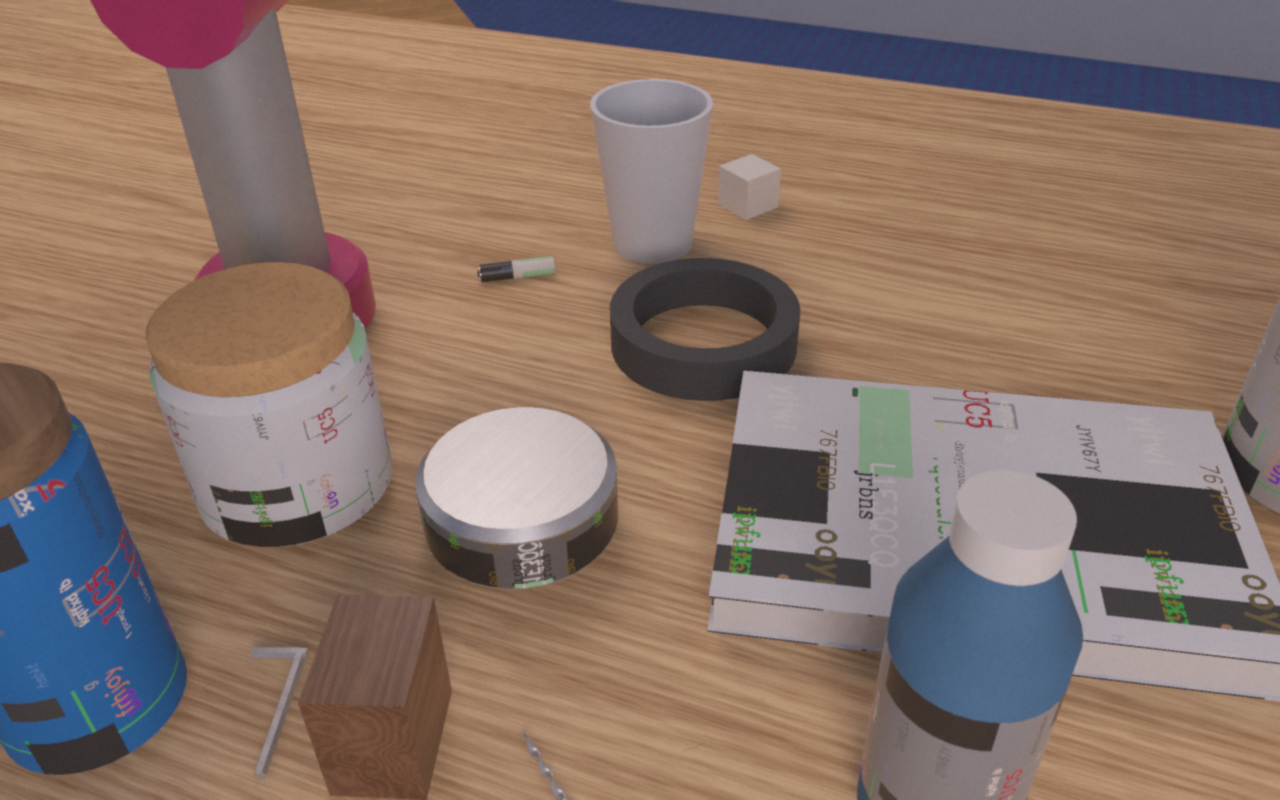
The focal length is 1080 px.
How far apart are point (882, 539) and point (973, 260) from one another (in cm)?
27.3

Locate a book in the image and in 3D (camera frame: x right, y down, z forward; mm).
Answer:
[895, 483], at (110, 36, 462)

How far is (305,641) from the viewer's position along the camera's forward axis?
1.396 ft

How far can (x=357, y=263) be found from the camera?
58.6 centimetres

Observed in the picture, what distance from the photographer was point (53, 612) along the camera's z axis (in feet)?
1.09

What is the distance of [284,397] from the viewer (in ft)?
1.37

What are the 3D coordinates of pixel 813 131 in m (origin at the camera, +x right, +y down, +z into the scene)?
(0.128, -0.198, 0.795)

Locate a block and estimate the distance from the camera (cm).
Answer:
(378, 696), 34.1 cm

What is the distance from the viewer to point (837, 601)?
0.41m

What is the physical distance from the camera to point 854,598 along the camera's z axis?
1.349 feet

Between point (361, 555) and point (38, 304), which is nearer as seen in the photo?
point (361, 555)

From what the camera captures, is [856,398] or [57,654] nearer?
[57,654]

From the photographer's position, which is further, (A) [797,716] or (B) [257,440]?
(B) [257,440]

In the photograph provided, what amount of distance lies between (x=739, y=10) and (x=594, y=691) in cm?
293.1

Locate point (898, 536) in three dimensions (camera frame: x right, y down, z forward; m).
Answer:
(0.105, 0.055, 0.437)

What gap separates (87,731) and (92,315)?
12.67 inches

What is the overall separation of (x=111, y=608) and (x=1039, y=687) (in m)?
0.29

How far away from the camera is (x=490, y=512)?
431mm

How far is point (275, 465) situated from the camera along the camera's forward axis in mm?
432
